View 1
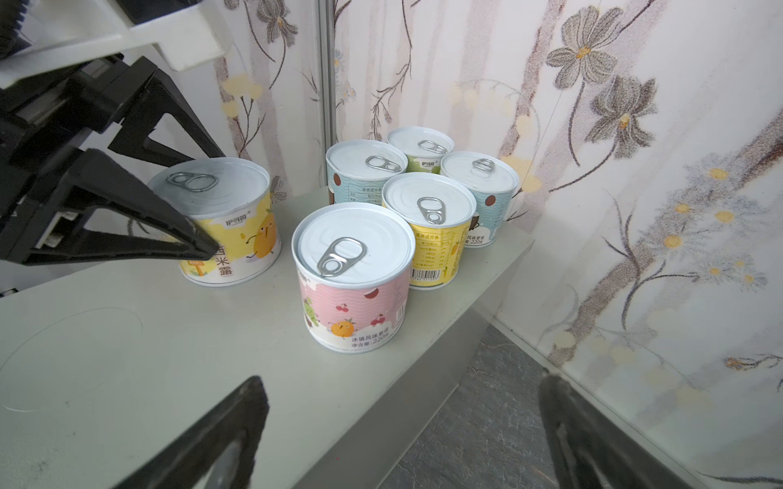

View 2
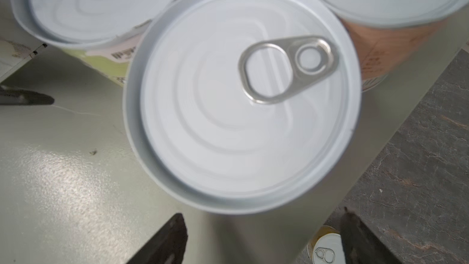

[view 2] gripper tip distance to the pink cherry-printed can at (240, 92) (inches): 2.4
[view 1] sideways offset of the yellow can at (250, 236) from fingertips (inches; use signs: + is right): -4.3
